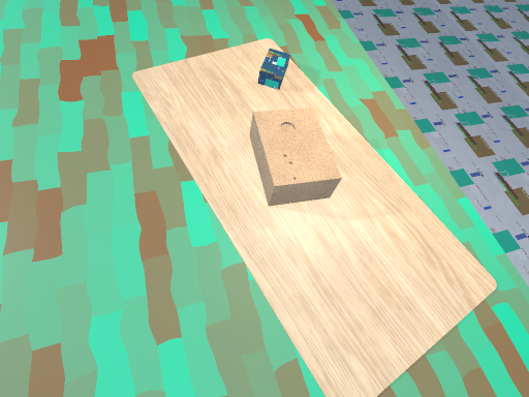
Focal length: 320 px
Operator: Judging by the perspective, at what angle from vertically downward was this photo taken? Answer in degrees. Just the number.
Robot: 32
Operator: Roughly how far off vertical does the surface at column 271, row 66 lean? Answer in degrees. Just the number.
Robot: 90
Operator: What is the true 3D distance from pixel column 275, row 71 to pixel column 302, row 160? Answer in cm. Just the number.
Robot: 24.9
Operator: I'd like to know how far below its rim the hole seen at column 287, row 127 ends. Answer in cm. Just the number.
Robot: 0.5
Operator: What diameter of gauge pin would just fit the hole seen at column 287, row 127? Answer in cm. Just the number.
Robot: 2.5
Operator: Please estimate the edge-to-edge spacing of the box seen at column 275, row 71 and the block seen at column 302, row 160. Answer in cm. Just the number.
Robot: 11.7
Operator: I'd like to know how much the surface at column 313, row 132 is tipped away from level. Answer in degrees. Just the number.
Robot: 0
